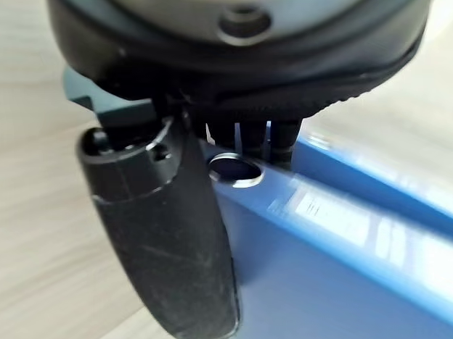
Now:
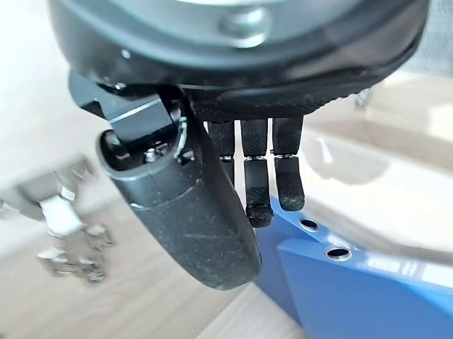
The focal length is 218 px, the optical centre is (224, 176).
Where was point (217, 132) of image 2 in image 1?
moved
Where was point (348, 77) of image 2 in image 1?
on the gripper
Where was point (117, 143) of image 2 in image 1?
on the gripper
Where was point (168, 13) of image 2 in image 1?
moved
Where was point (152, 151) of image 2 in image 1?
moved
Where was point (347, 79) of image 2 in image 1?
on the gripper
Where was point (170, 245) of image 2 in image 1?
on the gripper
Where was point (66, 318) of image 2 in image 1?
out of view
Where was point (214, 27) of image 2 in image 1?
moved
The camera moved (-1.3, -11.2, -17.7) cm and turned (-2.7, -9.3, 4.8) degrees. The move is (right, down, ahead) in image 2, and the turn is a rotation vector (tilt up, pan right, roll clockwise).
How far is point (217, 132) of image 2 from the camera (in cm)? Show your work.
Same point in image 1: it moved, so can't triangulate
Depth ≈ 13.9 cm
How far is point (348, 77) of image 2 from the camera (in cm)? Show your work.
Same point in image 1: it moves with the camera, so can't triangulate
Depth ≈ 5.8 cm
